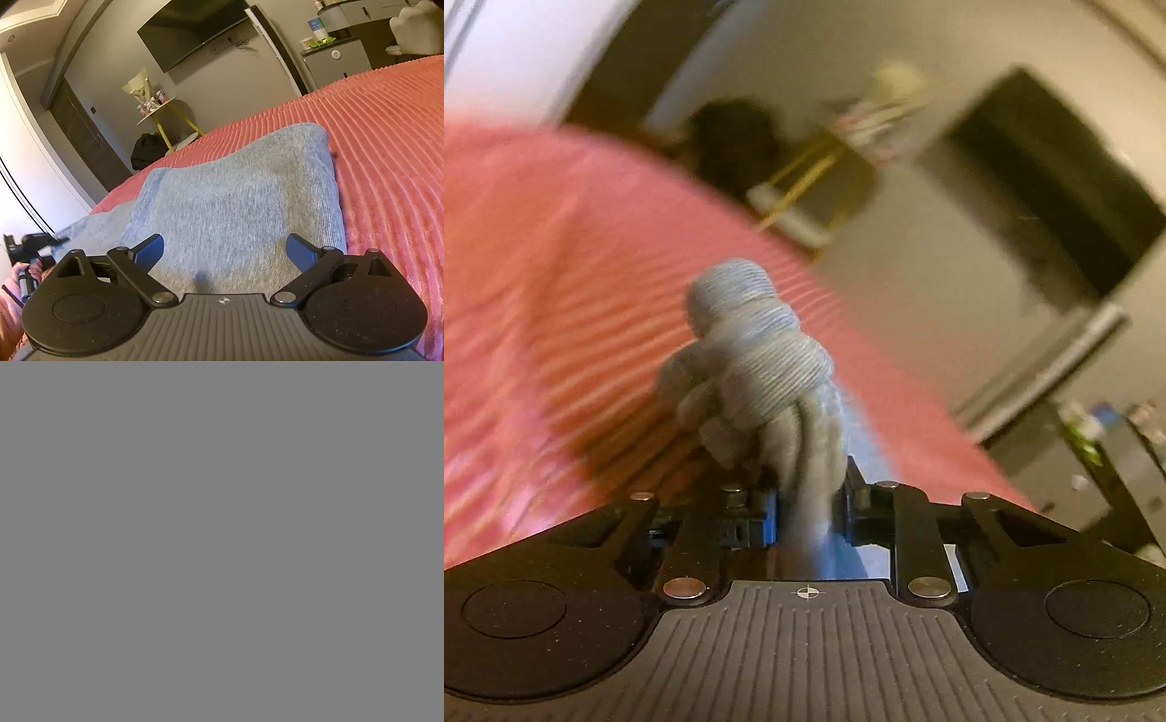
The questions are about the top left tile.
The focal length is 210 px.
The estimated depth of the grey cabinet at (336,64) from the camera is 90.4 cm.
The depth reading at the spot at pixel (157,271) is 19.5 cm.
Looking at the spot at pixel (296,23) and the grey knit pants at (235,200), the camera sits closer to the grey knit pants at (235,200).
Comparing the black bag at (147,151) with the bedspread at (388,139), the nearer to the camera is the bedspread.
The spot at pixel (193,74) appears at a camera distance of 165.0 cm.
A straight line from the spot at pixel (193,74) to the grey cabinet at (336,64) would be 121.4 cm long.
